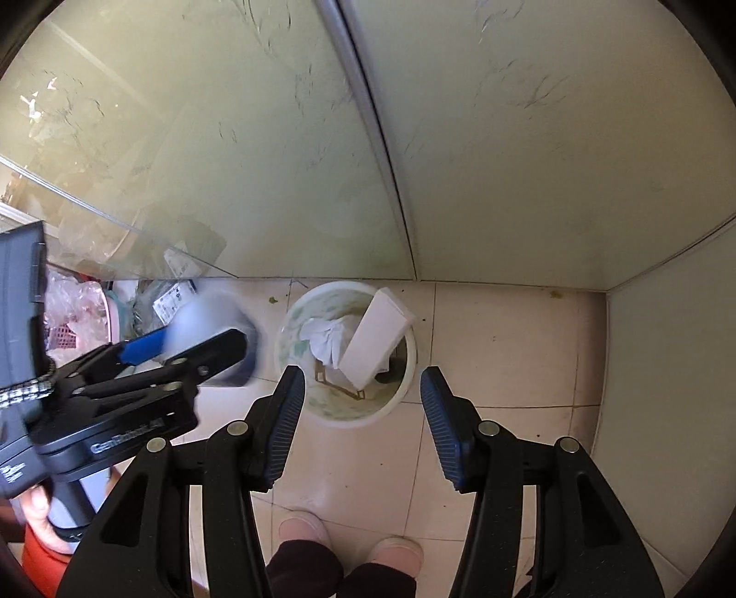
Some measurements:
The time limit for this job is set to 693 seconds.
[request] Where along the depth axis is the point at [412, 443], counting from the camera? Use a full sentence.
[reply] From where the picture was taken, the point at [412, 443] is about 465 millimetres away.
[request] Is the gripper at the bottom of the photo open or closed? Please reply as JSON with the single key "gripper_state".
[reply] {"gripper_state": "open"}
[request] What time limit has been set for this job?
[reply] The time limit for this job is 693 seconds.
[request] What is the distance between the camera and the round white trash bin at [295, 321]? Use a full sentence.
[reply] From the look of it, the round white trash bin at [295, 321] is 364 millimetres from the camera.
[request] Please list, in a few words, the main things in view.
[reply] Grippers, round bin, tiled floor, panels, feet, plastic bags
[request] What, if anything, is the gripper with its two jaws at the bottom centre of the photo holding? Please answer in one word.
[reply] Nothing
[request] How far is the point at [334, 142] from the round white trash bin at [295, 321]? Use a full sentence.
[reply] Between the point at [334, 142] and the round white trash bin at [295, 321], the distance is 269 millimetres.
